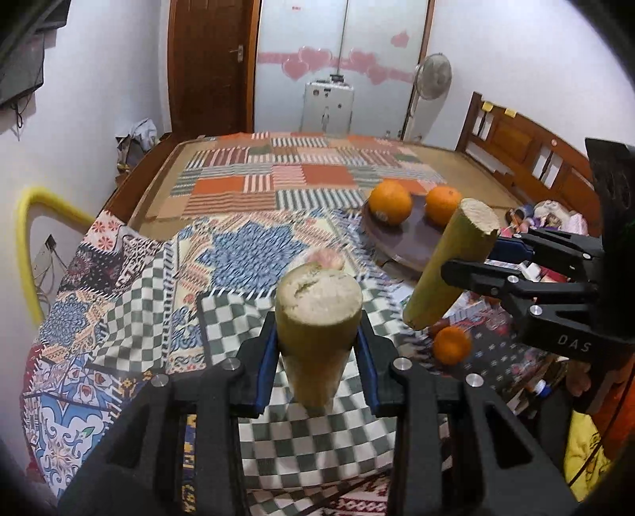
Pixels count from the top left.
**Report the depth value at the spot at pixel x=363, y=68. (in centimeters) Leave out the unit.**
163.5

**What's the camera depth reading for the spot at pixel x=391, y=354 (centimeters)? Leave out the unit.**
8.4

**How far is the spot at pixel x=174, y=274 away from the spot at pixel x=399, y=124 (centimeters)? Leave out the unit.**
242.8

